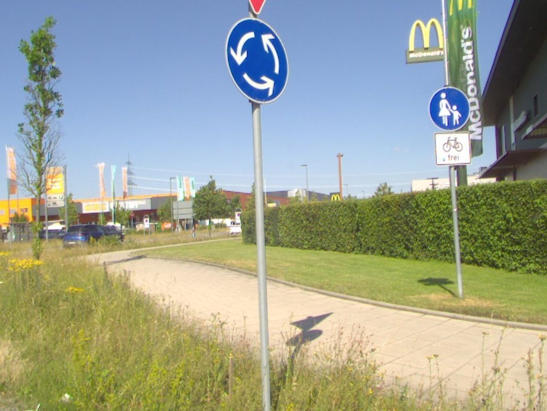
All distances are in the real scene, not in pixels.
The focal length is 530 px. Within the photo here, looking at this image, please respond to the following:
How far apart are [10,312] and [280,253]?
10.6 metres

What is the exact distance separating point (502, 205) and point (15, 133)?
11169 mm

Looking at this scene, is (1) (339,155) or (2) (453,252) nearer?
(2) (453,252)

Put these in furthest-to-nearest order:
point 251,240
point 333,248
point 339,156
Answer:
1. point 339,156
2. point 251,240
3. point 333,248

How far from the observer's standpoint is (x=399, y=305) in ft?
24.2

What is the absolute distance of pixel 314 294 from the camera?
874cm

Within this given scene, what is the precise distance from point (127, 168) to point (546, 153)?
59.1m

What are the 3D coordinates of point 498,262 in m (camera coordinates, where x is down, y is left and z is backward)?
(1.09, -4.47, -10.76)

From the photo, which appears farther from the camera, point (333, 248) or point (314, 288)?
point (333, 248)

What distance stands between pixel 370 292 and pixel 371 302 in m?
0.84

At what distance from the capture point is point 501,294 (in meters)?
8.11

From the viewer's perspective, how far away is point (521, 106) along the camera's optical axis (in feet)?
112

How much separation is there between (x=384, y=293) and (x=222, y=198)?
36.9 m

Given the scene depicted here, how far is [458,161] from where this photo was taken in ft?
24.6

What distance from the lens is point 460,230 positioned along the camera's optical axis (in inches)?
462

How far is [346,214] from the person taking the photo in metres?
16.2

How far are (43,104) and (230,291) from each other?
734cm

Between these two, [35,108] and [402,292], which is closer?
[402,292]

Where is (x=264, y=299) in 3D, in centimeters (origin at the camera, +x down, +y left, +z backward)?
(146, 16, -852)

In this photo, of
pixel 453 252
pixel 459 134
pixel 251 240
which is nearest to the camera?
pixel 459 134

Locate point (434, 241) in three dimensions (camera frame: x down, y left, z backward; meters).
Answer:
(0.82, -3.77, -12.61)

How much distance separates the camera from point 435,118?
24.5 ft

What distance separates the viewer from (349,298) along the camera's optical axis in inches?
319
